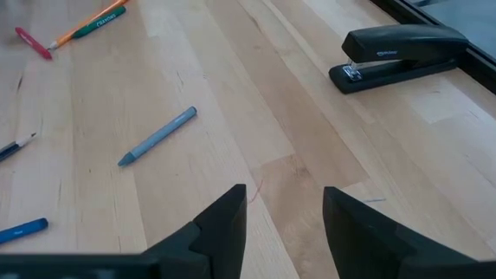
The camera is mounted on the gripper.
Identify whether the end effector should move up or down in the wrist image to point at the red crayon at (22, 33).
Move up in the image.
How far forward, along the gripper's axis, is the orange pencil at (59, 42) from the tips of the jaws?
It's 0.270 m.
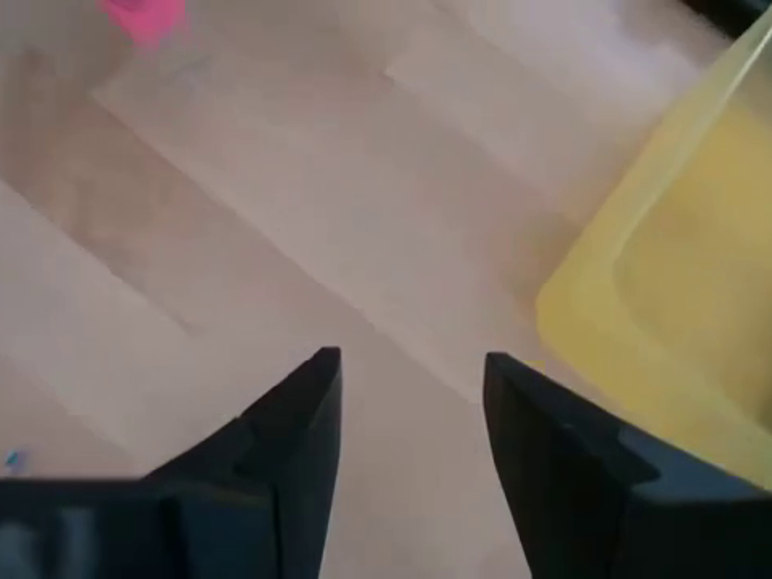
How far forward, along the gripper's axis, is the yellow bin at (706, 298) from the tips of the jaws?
It's 0.118 m.
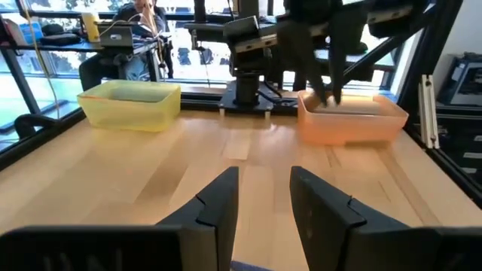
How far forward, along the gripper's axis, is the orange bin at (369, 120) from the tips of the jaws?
It's 0.314 m.
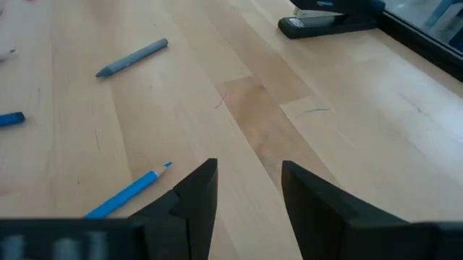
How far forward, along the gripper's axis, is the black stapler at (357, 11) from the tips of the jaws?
It's 0.259 m.
